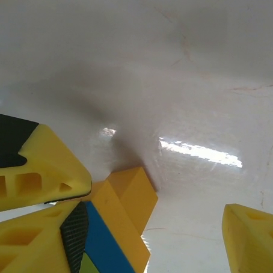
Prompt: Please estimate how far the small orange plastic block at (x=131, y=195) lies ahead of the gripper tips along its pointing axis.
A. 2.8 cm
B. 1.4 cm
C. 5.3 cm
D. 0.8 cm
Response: C

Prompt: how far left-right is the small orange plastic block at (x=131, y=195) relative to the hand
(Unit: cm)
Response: 1.5 cm to the left

